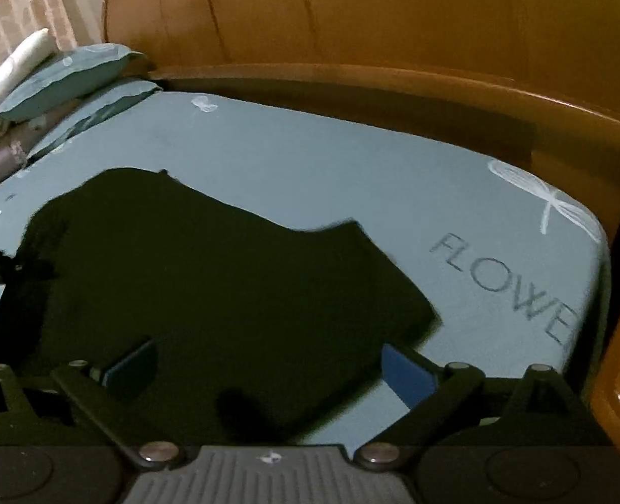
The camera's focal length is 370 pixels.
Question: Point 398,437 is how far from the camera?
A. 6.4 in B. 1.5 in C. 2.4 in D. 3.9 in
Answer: C.

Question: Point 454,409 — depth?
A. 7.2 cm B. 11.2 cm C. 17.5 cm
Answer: A.

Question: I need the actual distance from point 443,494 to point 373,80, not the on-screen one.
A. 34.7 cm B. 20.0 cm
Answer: A.

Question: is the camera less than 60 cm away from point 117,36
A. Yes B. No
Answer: B.

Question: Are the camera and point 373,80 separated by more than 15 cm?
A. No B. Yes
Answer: B.

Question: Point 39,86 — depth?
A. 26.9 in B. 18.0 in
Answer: A.

